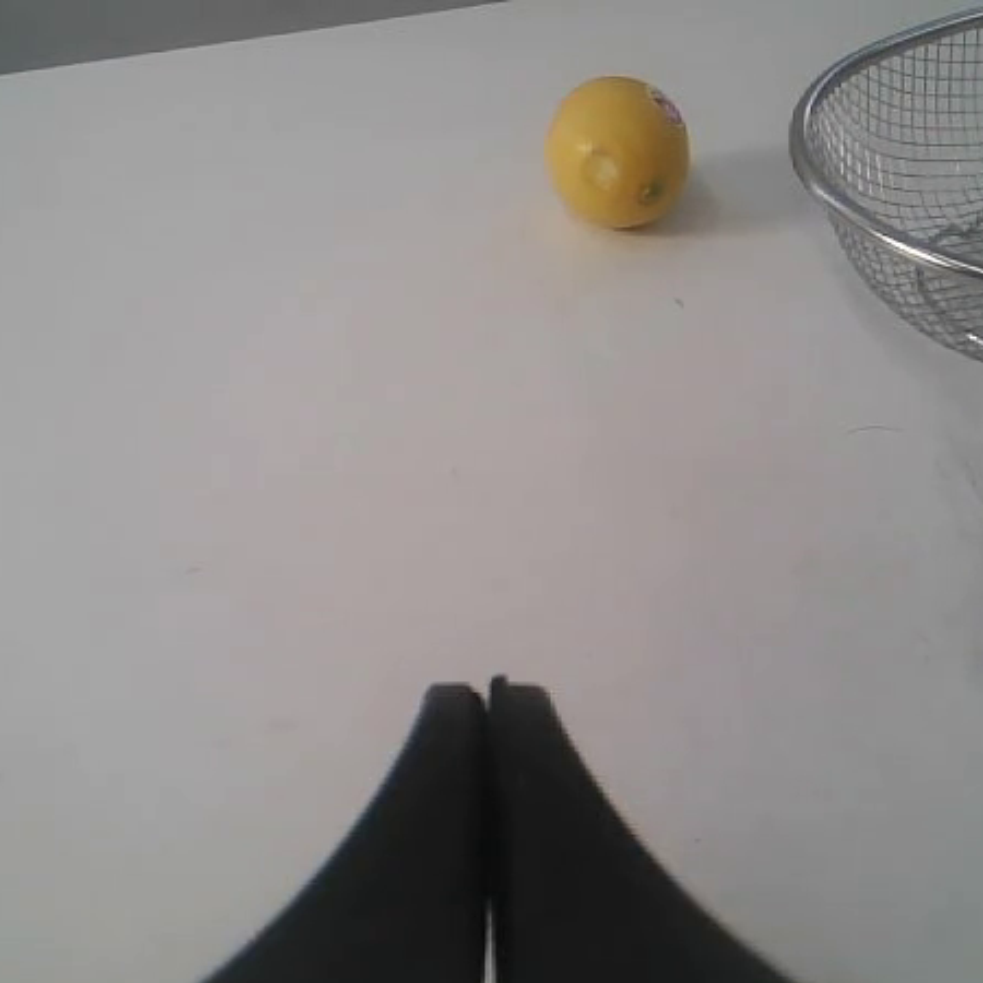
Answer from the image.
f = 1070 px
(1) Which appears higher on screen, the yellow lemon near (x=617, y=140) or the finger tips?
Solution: the yellow lemon near (x=617, y=140)
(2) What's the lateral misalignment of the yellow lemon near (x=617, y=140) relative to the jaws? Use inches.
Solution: right 2.1 in
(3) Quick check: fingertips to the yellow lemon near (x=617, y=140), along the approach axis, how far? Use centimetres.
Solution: 33.0 cm
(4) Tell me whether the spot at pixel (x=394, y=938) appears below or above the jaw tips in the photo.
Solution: below
